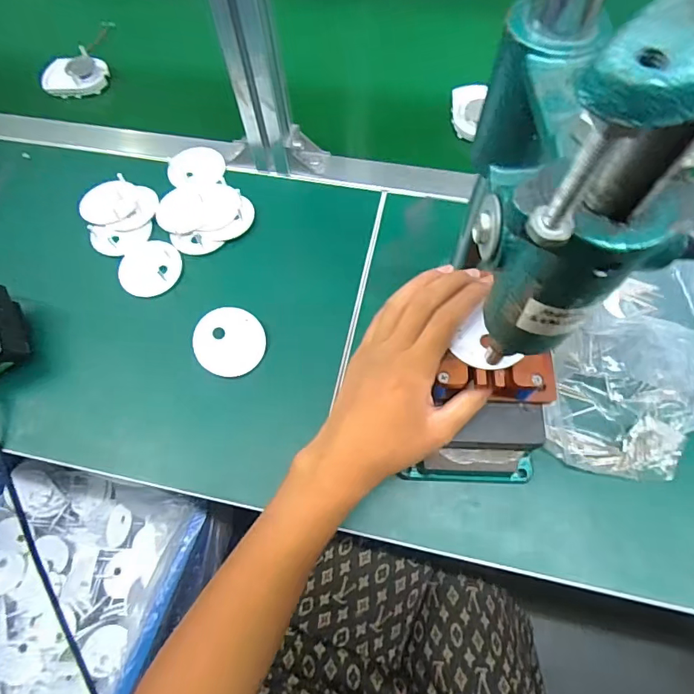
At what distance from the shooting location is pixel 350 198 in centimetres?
50.7

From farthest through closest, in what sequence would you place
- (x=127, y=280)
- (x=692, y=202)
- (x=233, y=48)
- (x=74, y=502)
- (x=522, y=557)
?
(x=74, y=502) > (x=127, y=280) > (x=233, y=48) > (x=522, y=557) > (x=692, y=202)

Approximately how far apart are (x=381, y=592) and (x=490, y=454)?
7.92 inches

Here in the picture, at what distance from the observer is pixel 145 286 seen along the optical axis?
0.46 m

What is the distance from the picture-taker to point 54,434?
401mm

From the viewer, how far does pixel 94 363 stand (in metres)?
0.43

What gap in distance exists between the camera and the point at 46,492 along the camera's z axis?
2.345 feet

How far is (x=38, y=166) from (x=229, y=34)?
0.989 feet

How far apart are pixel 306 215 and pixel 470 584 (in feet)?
1.42

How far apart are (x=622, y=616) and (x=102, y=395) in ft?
3.56

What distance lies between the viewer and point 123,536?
686 mm

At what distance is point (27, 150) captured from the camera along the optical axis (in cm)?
53.4

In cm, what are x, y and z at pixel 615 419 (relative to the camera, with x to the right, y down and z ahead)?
(22.7, 6.2, 39.3)

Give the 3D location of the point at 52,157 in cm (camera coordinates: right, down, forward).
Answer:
(-34.4, -22.1, 54.3)

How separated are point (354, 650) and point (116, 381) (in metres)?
0.34

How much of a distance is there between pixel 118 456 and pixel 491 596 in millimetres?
401

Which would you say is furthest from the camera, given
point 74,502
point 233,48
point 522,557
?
point 74,502

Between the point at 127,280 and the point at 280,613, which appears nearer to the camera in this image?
the point at 280,613

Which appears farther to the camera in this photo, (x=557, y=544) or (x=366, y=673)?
(x=366, y=673)

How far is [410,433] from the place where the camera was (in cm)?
30.6

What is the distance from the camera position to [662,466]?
0.37 m

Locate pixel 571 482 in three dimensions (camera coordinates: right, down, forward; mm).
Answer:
(181, 109, 374)

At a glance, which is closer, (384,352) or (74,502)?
(384,352)
